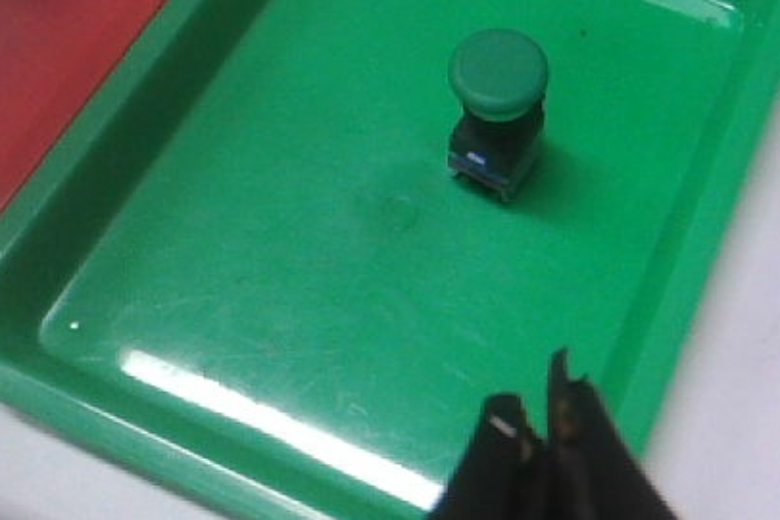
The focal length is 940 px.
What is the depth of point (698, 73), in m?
0.44
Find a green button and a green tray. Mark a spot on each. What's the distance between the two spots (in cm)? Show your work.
Green button: pixel (500, 70), depth ~ 34.8 cm
Green tray: pixel (244, 286), depth ~ 38.1 cm
Difference across the image ~ 13.3 cm
Depth difference = 38.1 - 34.8 = 3.3 cm
Total distance = sqrt(difference across the image**2 + depth difference**2) = sqrt(13.3**2 + 3.3**2) = 13.7 cm
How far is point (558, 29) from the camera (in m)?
0.45
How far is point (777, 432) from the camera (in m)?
0.37
